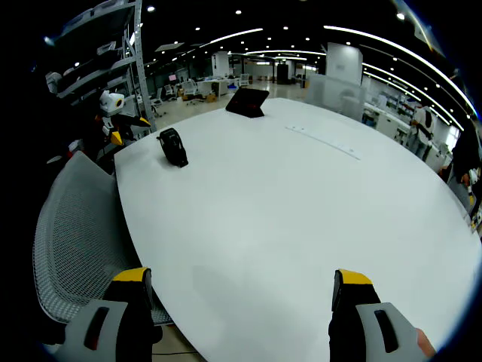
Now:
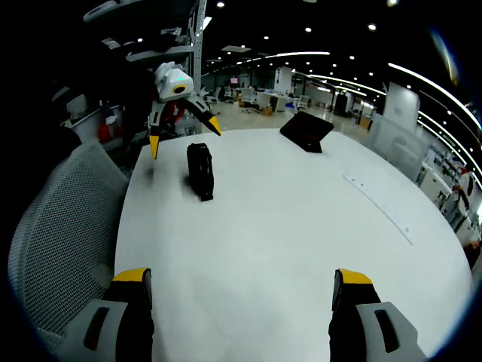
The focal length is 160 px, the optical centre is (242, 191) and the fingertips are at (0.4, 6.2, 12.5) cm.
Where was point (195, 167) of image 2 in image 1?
[169, 145]
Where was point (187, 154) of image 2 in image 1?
[160, 140]
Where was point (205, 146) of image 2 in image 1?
[173, 129]
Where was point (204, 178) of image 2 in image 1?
[178, 151]
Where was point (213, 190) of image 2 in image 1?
[186, 158]
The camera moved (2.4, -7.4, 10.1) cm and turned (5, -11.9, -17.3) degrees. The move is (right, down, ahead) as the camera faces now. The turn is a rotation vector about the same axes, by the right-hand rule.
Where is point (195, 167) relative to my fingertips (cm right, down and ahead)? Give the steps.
Match in image 1: (169, 145)
Lens distortion: too large to triangulate
Depth: about 30.9 cm
Right of the camera: about -9.4 cm
Down from the camera: about -4.8 cm
From the fingertips = (right, down, depth) - fingertips = (-9.4, -4.8, 30.9) - (0.4, 6.2, 12.5) = (-9.8, -11.0, 18.4) cm
Between the fingers? no
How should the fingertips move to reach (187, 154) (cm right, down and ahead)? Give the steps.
Match in image 1: (160, 140)
Lens distortion: too large to triangulate
Depth: about 31.8 cm
Right of the camera: about -11.5 cm
Down from the camera: about -7.8 cm
From the fingertips = (right, down, depth) - fingertips = (-11.5, -7.8, 31.8) - (0.4, 6.2, 12.5) = (-11.9, -14.0, 19.3) cm
Between the fingers? no
